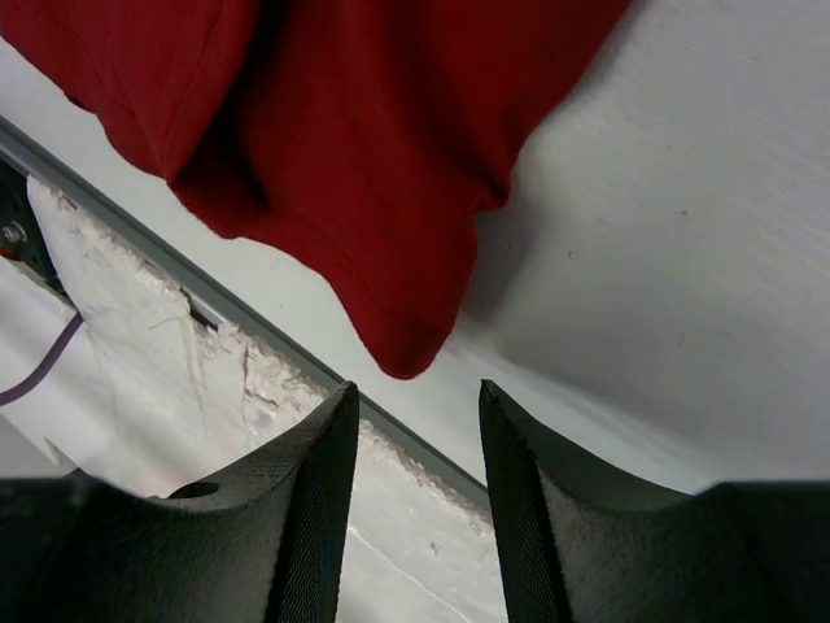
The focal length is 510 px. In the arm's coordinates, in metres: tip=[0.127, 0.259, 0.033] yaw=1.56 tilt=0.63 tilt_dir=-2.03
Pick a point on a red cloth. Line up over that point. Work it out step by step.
Red cloth: at (339, 133)
Where the gripper would land: (462, 339)
Error right in the image ~ -0.031 m
Error up in the image ~ 0.064 m
Image right, in the arm's axes = (cos(yaw), sin(yaw)) = (cos(1.56), sin(1.56)) = (0.011, 1.000)
Image up, in the arm's axes = (-sin(yaw), cos(yaw)) = (-1.000, 0.011)
Move = error right * image right + error up * image up = -0.031 * (0.011, 1.000) + 0.064 * (-1.000, 0.011) = (-0.064, -0.030) m
Target = tip + move = (0.127, 0.259) + (-0.064, -0.030) = (0.063, 0.229) m
Length of the move = sqrt((-0.064)**2 + (-0.030)**2) = 0.071 m
Lined up before the move (within 0.02 m)? 0.071 >= 0.02, so no
